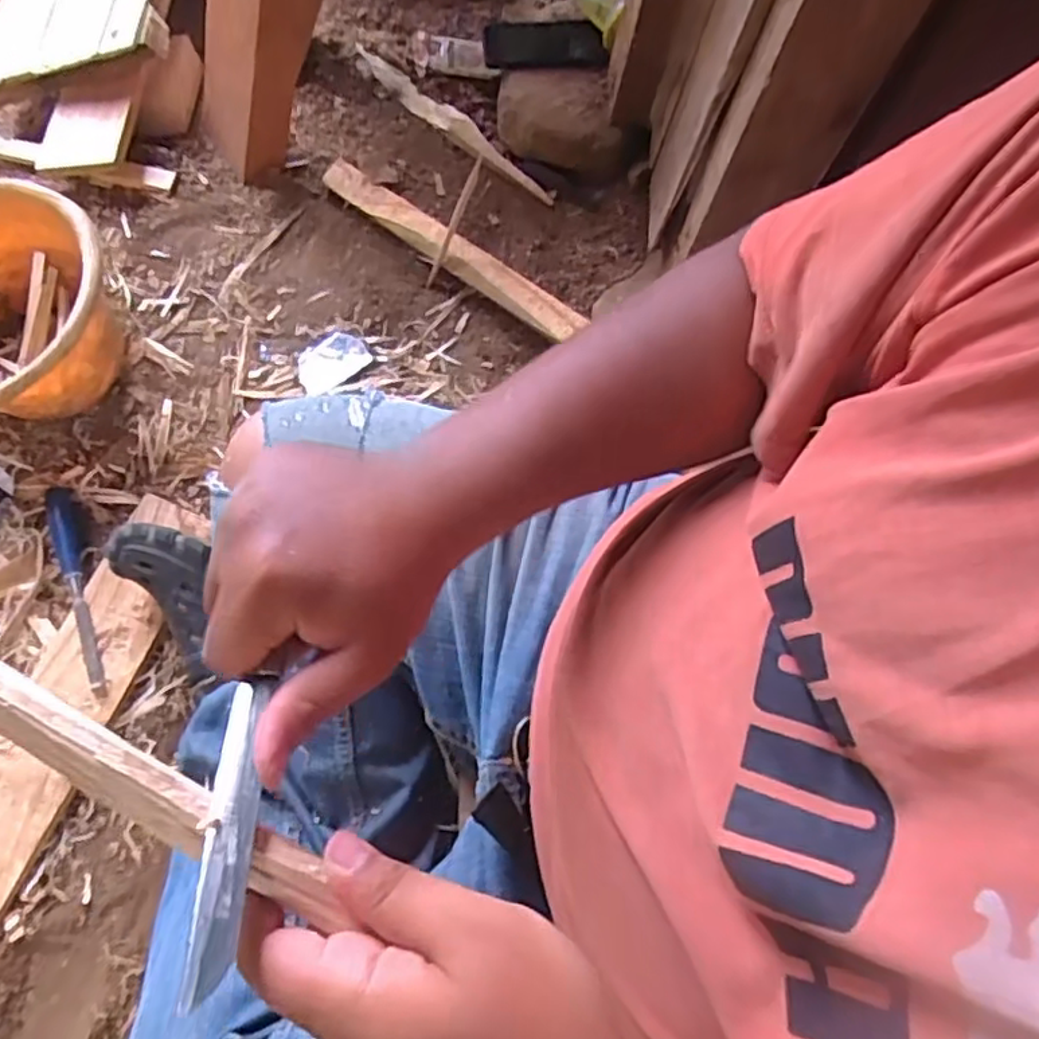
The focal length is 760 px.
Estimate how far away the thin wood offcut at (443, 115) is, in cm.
103.3
